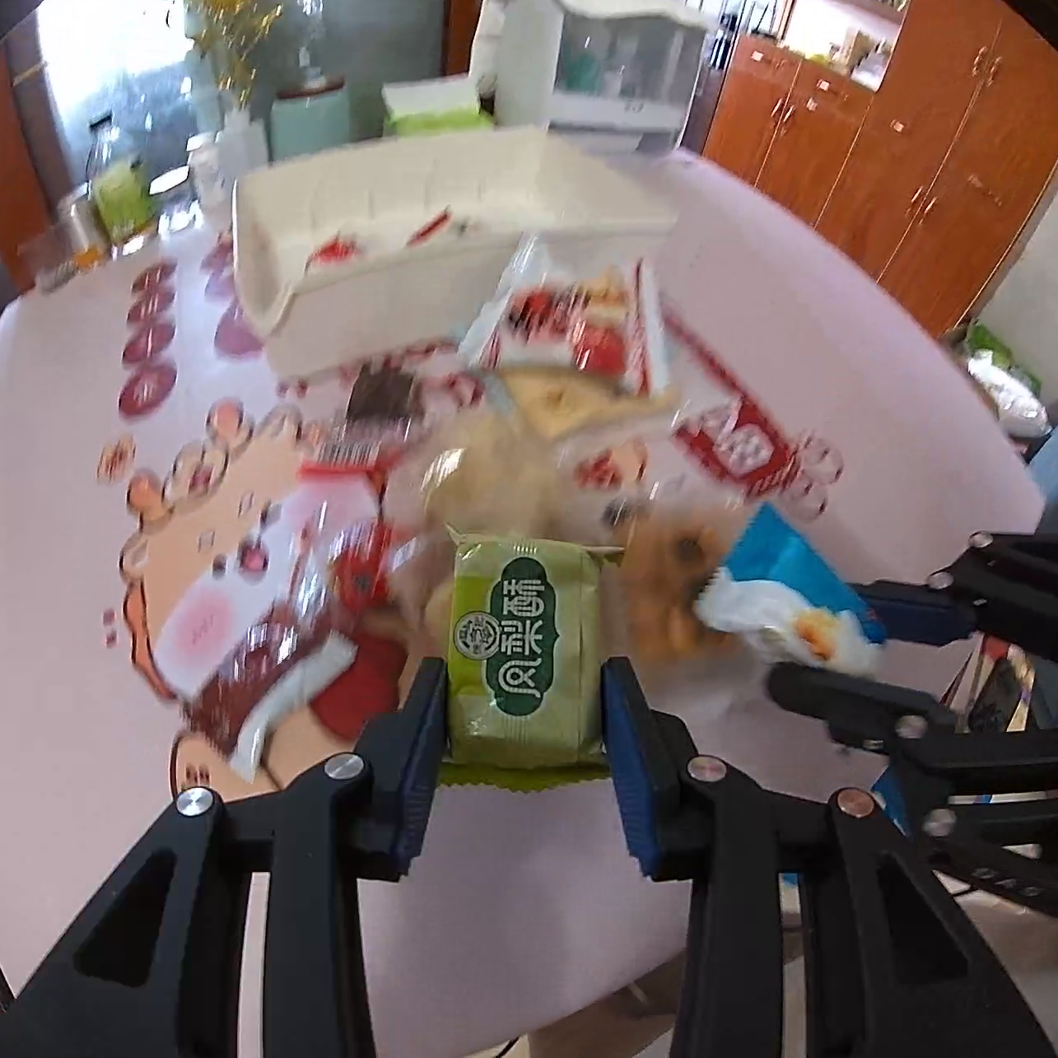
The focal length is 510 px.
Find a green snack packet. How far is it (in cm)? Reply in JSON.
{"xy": [524, 646], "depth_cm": 11.5}
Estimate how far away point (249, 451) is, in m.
0.281
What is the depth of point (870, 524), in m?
0.303
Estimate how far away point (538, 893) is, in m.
0.189
